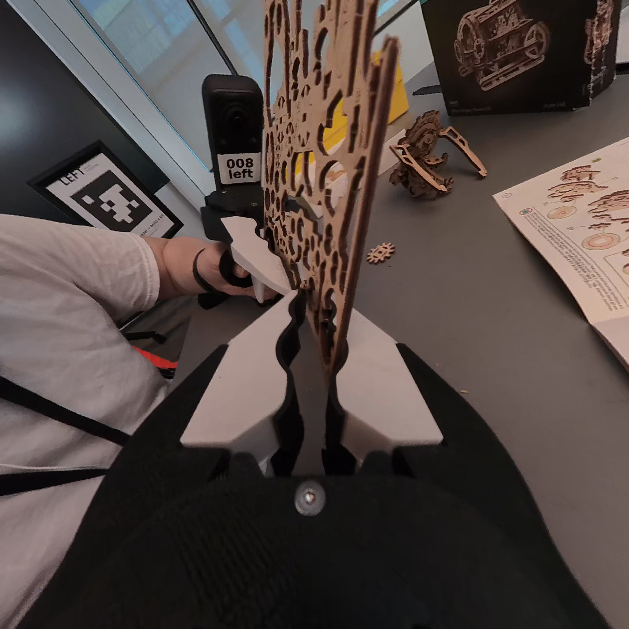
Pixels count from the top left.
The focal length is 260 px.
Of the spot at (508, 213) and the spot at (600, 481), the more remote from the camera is the spot at (508, 213).
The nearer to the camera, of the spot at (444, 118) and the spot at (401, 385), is the spot at (401, 385).
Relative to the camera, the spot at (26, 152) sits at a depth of 1.111 m.
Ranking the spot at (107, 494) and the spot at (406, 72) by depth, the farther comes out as the spot at (406, 72).
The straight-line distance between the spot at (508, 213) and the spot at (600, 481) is 0.189 m.
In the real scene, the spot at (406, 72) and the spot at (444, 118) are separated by 2.784 m, point to point.
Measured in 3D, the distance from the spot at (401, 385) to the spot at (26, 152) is 1.759 m.
